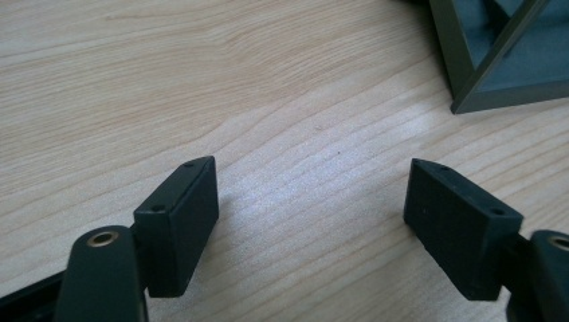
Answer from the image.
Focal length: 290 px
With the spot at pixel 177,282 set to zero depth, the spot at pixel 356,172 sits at 5.3 centimetres.
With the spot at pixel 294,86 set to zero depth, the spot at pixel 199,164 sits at -5.6 centimetres.
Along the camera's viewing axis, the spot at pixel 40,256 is 10.4 centimetres out.
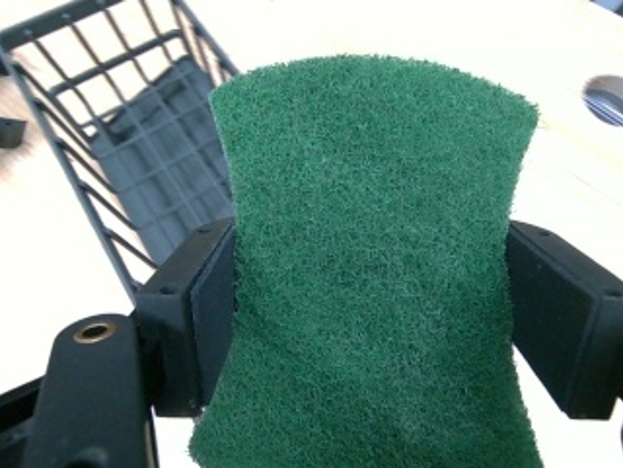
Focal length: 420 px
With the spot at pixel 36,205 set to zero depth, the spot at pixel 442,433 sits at -22.0 centimetres.
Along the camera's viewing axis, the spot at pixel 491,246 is 8.3 centimetres out.
